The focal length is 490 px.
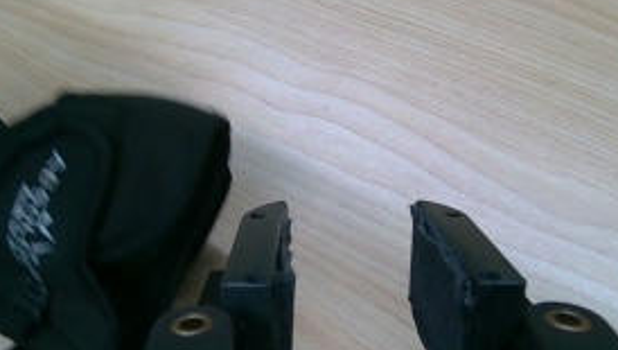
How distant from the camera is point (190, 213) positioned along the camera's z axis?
161mm

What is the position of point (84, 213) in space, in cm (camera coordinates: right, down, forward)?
(-6.9, 1.2, 14.9)

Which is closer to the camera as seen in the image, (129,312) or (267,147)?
(129,312)

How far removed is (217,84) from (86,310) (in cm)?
13.3

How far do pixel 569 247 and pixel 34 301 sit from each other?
0.194 metres

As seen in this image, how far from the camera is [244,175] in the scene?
22.4cm

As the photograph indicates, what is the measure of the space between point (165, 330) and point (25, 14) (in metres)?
0.300

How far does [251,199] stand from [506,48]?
0.137 metres

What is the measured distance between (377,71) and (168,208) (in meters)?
0.128

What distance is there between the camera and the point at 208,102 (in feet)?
0.805

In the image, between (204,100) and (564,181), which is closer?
(564,181)

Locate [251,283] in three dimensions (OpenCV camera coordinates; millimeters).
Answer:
(-9, 16, 73)

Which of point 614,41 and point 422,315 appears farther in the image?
point 614,41

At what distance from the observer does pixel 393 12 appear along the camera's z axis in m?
0.252

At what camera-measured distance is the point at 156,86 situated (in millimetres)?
256

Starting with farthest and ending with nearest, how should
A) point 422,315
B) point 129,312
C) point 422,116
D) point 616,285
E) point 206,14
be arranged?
point 206,14 > point 422,116 > point 616,285 > point 129,312 > point 422,315

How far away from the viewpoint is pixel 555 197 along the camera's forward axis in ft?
0.643

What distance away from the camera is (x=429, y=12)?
0.813 feet

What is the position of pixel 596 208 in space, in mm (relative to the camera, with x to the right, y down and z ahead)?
(113, 13, 192)

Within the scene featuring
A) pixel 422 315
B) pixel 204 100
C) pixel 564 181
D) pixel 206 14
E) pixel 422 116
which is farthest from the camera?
pixel 206 14

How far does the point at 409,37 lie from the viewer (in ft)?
0.798

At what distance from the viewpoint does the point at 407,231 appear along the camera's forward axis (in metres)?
0.199

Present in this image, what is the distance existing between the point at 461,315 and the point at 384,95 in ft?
0.553
